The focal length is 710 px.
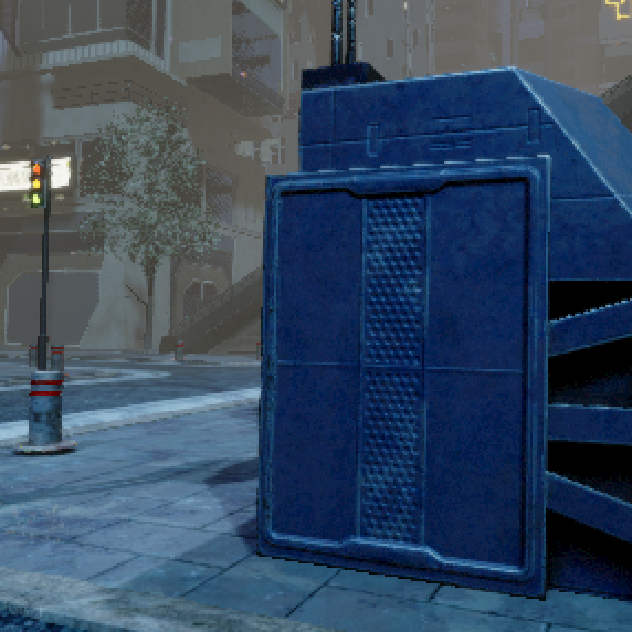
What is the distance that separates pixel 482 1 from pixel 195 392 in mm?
79573

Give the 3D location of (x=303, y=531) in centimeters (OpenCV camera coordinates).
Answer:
(-5, 90, 297)

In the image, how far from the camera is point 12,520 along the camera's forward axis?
3.55 metres

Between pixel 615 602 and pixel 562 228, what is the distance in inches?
54.6

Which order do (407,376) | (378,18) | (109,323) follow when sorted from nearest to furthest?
(407,376)
(109,323)
(378,18)

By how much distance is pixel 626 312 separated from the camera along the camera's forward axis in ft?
8.25

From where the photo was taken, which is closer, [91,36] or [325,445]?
[325,445]

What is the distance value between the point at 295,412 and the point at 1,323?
104ft

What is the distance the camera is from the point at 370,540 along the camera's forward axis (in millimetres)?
2850

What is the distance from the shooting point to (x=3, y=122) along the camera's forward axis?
31.7 m

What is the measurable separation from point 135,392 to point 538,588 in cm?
875

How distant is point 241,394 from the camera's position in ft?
34.8

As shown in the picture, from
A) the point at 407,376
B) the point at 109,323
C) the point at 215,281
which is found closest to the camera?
the point at 407,376

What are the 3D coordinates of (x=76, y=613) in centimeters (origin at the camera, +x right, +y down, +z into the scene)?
(-79, 98, 236)

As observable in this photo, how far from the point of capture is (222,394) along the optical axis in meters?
10.5

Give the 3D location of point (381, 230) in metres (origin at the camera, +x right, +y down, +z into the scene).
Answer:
(0.27, -0.35, 2.87)

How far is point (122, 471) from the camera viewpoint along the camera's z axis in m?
4.78

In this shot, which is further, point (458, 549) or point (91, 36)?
point (91, 36)

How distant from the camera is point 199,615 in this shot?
7.73 feet

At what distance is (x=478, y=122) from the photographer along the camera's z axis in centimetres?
274

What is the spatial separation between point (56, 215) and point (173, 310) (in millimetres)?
6412

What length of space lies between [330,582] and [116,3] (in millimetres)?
32008

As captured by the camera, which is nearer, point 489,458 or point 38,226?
point 489,458
